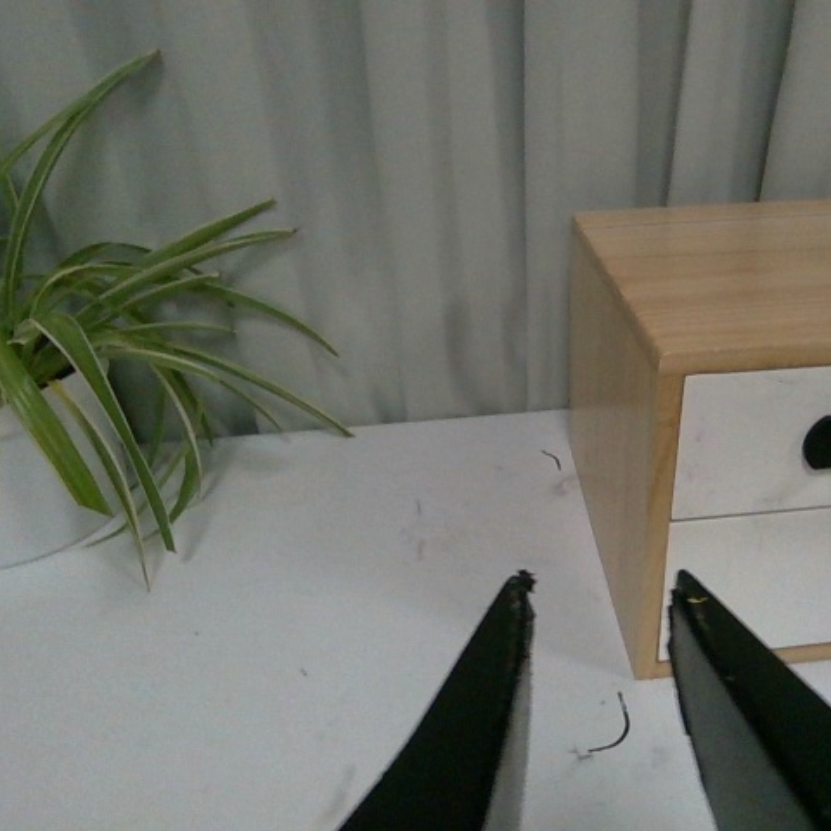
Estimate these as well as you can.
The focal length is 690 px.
the drawer at pixel (745,419) offset from gripper (L/R): right by 9.4 cm
the potted spider plant at pixel (47,329) z distance from camera: 41.7 cm
remaining stroke from the jaw tips to the drawer at pixel (745,419): 19.4 cm
